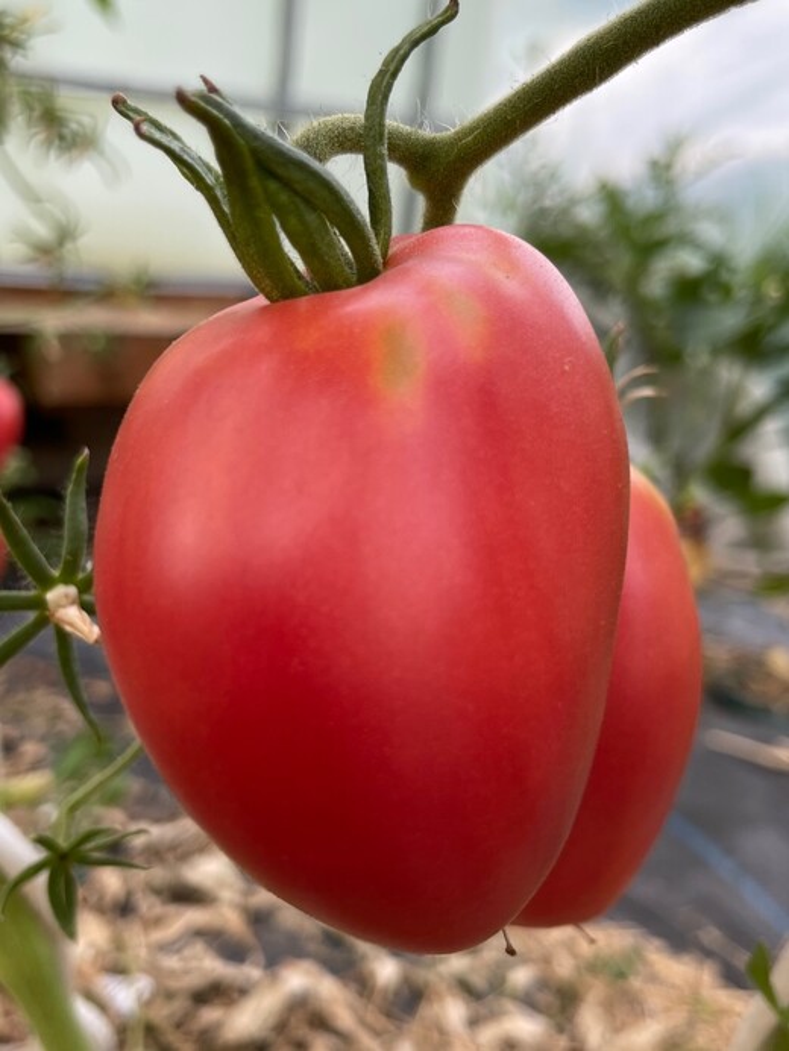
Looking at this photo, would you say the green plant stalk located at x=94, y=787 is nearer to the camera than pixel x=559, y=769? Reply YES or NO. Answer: NO.
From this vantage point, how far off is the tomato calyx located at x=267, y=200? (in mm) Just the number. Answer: 230
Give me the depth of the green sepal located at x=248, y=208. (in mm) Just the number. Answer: 229
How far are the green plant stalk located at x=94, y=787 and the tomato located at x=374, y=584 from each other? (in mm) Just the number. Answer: 139
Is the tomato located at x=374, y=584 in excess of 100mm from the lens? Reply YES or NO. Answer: YES.
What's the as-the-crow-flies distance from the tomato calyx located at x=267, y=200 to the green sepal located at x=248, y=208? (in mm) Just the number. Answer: 3
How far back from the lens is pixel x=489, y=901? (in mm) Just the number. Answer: 236
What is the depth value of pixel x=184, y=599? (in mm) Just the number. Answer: 225
